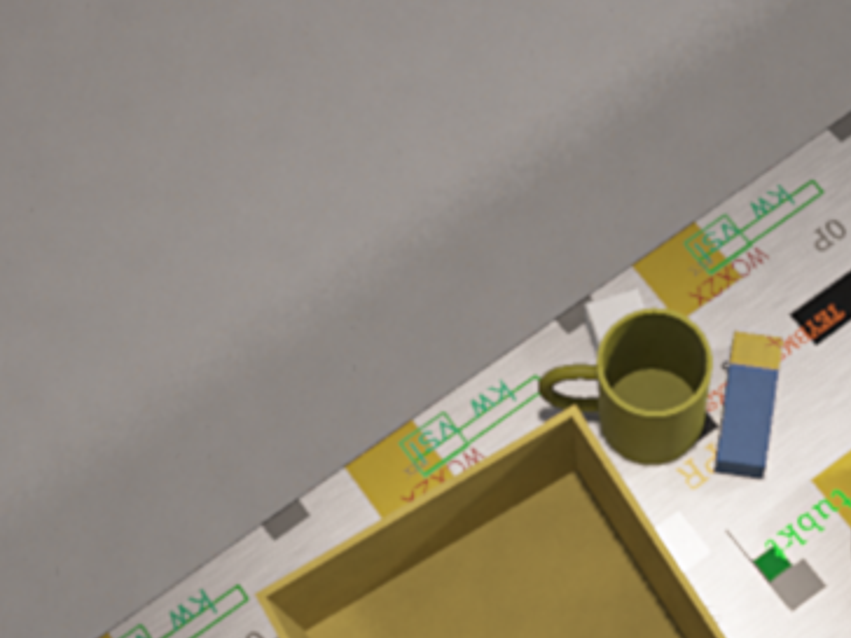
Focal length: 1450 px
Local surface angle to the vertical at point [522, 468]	0 deg
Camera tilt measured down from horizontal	66 deg
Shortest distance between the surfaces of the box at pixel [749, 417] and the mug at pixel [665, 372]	1.0 centimetres
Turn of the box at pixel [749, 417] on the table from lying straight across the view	79 deg
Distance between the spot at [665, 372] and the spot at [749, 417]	6.8 centimetres
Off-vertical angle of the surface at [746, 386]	90 deg
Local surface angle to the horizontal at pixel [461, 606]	0 deg
